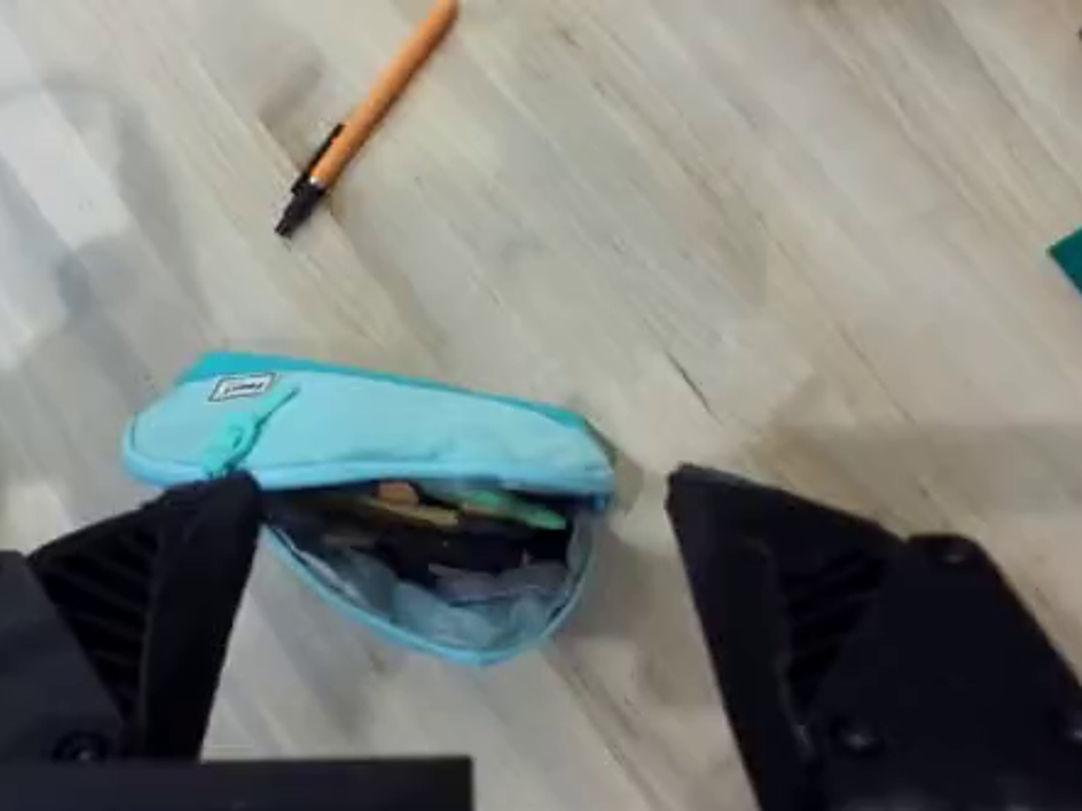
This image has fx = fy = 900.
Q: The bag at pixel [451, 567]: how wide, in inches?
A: 4.3
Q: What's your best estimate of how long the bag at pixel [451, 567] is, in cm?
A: 22.5
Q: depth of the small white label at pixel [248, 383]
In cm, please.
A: 42.9
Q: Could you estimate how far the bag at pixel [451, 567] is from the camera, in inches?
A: 16.1
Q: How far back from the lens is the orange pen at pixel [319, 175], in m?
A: 0.460
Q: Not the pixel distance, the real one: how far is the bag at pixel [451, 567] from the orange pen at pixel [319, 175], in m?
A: 0.211
